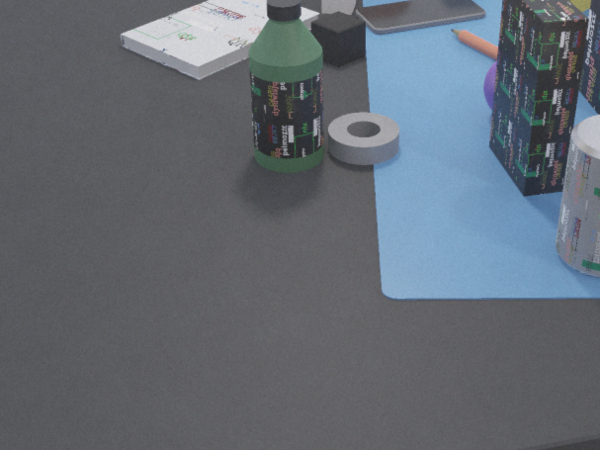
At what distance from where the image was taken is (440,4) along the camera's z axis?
3.913 ft

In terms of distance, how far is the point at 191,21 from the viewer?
3.773ft

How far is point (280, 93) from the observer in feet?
2.783

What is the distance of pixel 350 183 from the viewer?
876 millimetres

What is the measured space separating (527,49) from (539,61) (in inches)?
1.00

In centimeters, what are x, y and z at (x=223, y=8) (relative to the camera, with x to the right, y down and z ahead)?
(-9.3, -26.3, 118.1)

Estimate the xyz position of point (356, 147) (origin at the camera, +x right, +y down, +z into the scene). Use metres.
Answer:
(0.052, -0.071, 0.890)

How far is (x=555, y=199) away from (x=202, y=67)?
418 millimetres

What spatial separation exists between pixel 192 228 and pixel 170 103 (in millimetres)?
233

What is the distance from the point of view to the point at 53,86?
1052mm

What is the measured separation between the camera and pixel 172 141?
946 mm

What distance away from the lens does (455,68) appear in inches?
41.79

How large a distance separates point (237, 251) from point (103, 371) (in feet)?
0.530

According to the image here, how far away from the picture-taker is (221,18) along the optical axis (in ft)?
3.791

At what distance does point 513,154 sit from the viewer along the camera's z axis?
2.813 ft

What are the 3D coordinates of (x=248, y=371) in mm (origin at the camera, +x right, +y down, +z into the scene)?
(-36, 101, 679)

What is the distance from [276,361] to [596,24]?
0.501 metres
